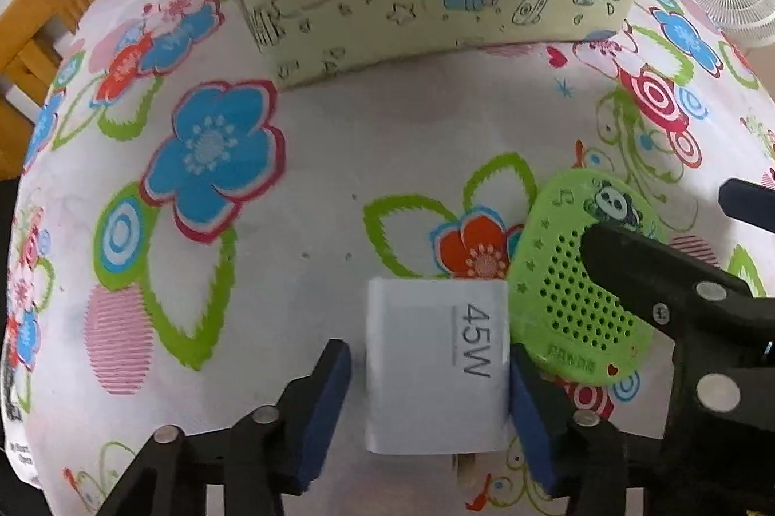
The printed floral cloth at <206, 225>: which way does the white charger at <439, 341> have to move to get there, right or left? left
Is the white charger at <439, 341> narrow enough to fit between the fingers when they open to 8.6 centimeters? yep
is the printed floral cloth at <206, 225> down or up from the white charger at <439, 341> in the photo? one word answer up
